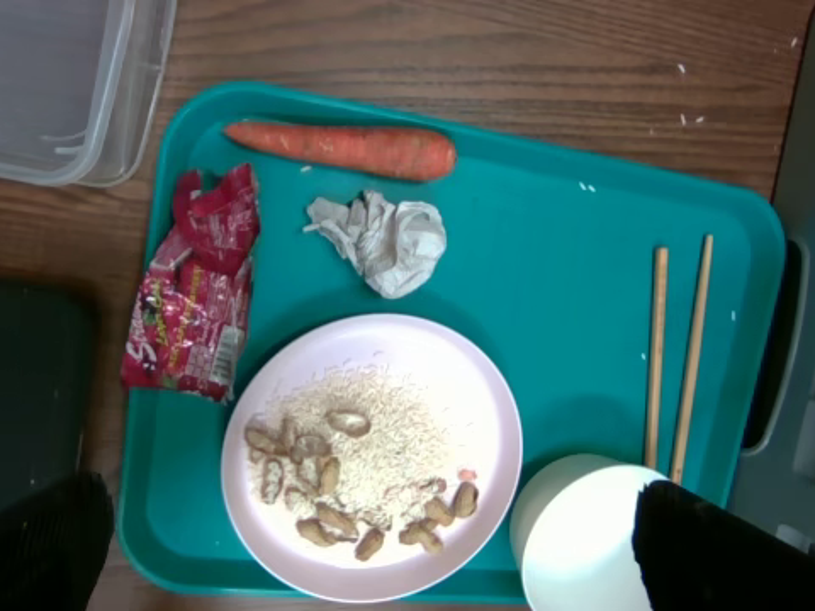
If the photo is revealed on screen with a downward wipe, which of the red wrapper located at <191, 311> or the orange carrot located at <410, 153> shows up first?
the orange carrot
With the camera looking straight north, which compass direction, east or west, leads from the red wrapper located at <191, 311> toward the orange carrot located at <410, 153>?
east
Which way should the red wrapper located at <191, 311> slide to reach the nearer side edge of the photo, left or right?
left
